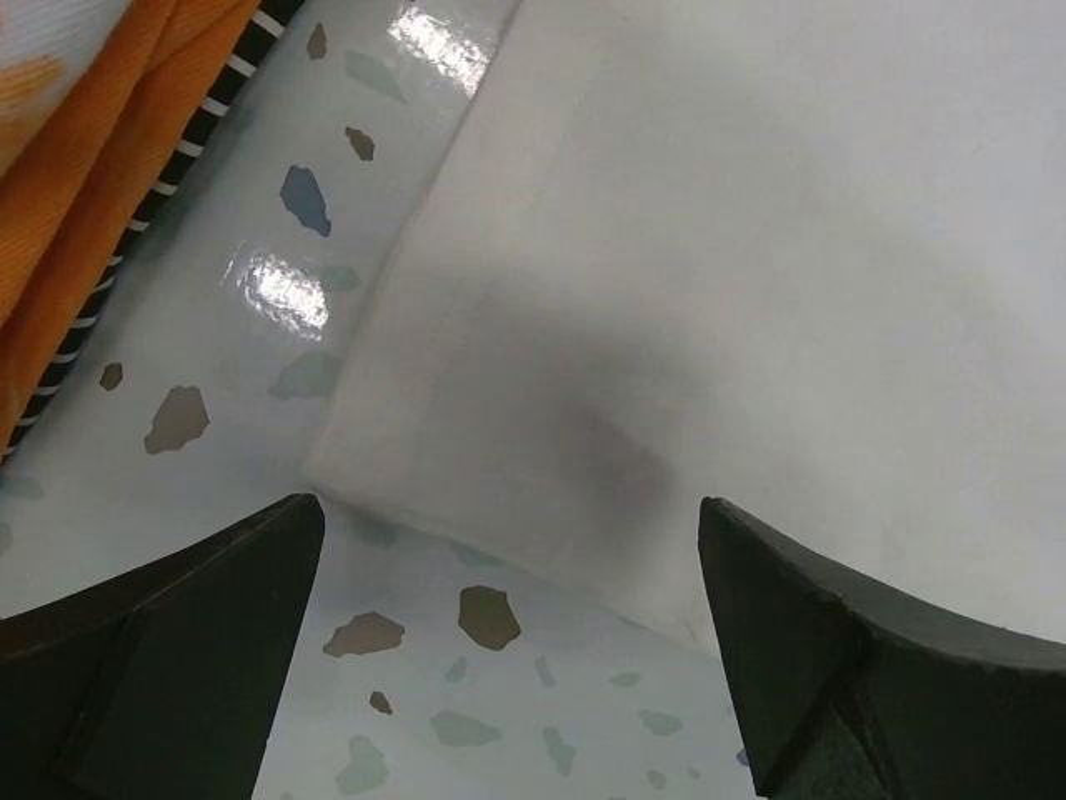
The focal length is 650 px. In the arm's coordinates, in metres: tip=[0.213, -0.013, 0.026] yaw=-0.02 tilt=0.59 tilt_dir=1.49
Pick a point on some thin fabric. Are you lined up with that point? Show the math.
Thin fabric: at (117, 140)
Spot straight below the gripper: (507, 482)
Gap right in the picture ≈ -0.073 m
Gap up in the picture ≈ 0.078 m
Picture right, in the arm's axes = (cos(yaw), sin(yaw)) = (cos(-0.02), sin(-0.02)) = (1.000, -0.020)
Picture up, in the arm's axes = (-sin(yaw), cos(yaw)) = (0.020, 1.000)
Move = gap right × picture right + gap up × picture up = -0.073 × (1.000, -0.020) + 0.078 × (0.020, 1.000) = (-0.071, 0.079) m
New position = tip + move = (0.213, -0.013) + (-0.071, 0.079) = (0.142, 0.066) m
Length of the move = √((-0.071)² + 0.079²) = 0.106 m
Lined up (within 0.02 m)? 0.106 ≥ 0.02, so no
